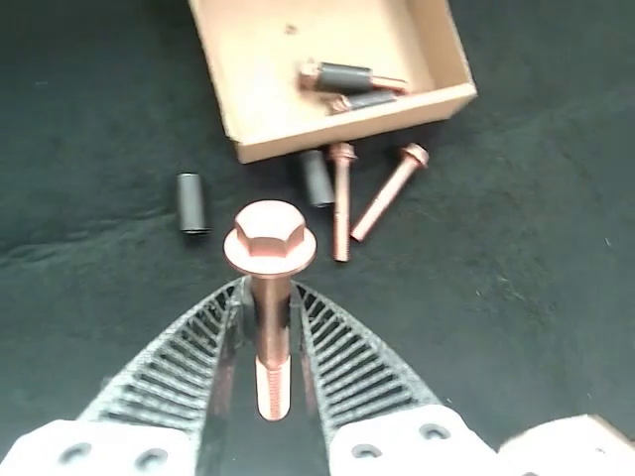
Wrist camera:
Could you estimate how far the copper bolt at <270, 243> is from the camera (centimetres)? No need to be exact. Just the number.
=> 11
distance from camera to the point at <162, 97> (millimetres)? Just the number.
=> 300
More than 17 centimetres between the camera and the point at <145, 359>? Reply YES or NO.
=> NO
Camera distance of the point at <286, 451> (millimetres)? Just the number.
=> 268
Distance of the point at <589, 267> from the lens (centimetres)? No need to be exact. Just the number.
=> 32
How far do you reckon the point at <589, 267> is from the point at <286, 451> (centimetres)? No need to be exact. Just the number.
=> 24
